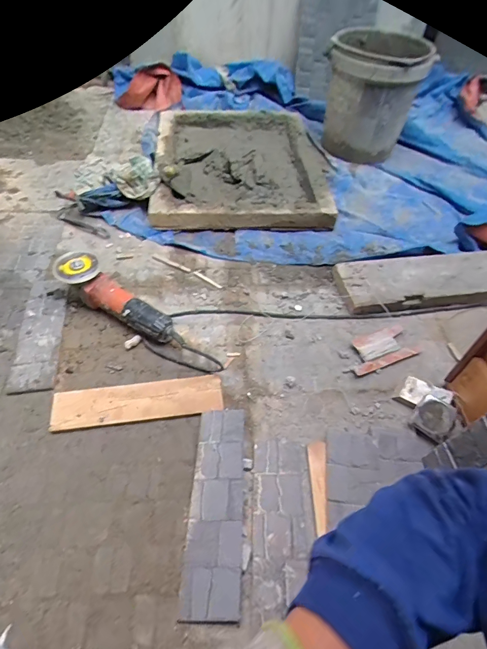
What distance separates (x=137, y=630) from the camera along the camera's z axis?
1.666 feet

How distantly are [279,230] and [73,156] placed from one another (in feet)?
2.51

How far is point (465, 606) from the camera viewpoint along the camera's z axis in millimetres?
237

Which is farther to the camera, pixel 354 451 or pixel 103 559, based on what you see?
pixel 354 451

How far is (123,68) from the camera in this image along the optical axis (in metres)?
1.52

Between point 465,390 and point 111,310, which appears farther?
point 111,310

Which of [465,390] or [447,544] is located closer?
[447,544]

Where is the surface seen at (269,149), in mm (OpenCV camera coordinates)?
(82, -562, 1261)

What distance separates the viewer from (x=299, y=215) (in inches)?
41.00

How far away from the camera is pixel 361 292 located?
0.88 metres

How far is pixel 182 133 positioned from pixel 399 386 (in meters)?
1.07

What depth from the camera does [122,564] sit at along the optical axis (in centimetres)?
55.6

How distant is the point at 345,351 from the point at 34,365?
0.61 meters

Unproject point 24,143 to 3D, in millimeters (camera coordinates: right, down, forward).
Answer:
(-725, -599, 1299)

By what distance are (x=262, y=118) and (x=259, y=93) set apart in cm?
21.4

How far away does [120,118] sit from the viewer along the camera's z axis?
4.679 ft

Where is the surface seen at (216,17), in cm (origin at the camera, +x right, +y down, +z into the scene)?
(-10.1, -116.2, 148.3)

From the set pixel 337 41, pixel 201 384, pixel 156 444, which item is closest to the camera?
pixel 156 444

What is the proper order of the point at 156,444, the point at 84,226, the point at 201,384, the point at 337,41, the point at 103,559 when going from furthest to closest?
the point at 337,41, the point at 84,226, the point at 201,384, the point at 156,444, the point at 103,559

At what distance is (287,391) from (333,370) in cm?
11.1

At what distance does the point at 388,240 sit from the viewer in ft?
3.48

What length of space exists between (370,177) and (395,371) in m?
0.74

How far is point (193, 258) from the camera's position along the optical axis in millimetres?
975
